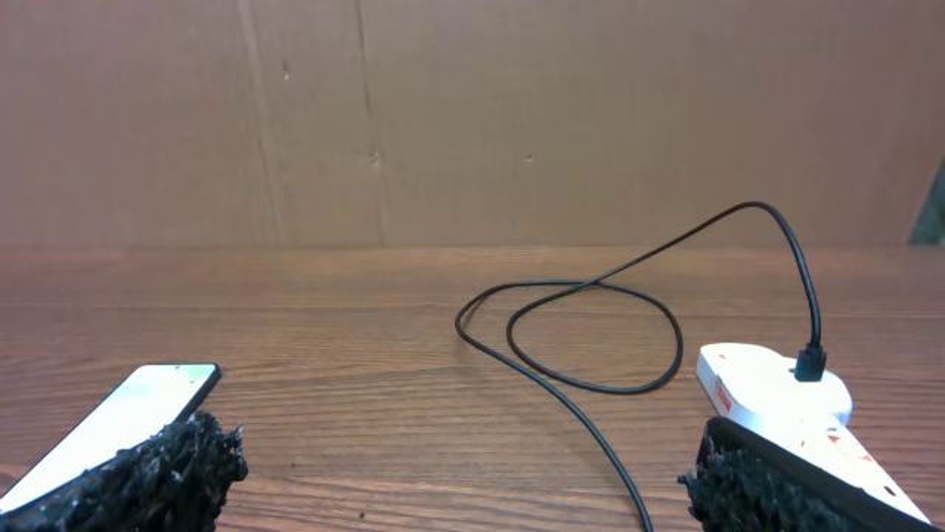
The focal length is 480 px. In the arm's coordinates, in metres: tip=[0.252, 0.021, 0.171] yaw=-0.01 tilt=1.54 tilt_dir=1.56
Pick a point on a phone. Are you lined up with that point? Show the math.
Phone: pixel (158, 396)
Going straight down, the gripper lands: below the image
Error right in the image ≈ -0.254 m
Error up in the image ≈ 0.220 m
Image right, in the arm's axes = (cos(yaw), sin(yaw)) = (cos(-0.01), sin(-0.01)) = (1.000, -0.010)
Image up, in the arm's axes = (-sin(yaw), cos(yaw)) = (0.010, 1.000)
Move = error right * image right + error up * image up = -0.254 * (1.000, -0.010) + 0.220 * (0.010, 1.000) = (-0.252, 0.223) m
Goal = tip + move = (0.252, 0.021) + (-0.252, 0.223) = (0.000, 0.244) m
Distance to move = sqrt((-0.252)^2 + 0.223^2) = 0.337 m
Lined up (within 0.02 m)? 0.337 >= 0.02, so no
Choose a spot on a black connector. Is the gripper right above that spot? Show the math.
Black connector: pixel (812, 356)
Going straight down, the gripper lands: below the image
Error right in the image ≈ 0.208 m
Error up in the image ≈ 0.171 m
Image right, in the arm's axes = (cos(yaw), sin(yaw)) = (cos(-0.01), sin(-0.01)) = (1.000, -0.010)
Image up, in the arm's axes = (-sin(yaw), cos(yaw)) = (0.010, 1.000)
Move = error right * image right + error up * image up = 0.208 * (1.000, -0.010) + 0.171 * (0.010, 1.000) = (0.210, 0.169) m
Goal = tip + move = (0.252, 0.021) + (0.210, 0.169) = (0.462, 0.190) m
Distance to move = sqrt(0.210^2 + 0.169^2) = 0.270 m
Lined up (within 0.02 m)? 0.270 >= 0.02, so no
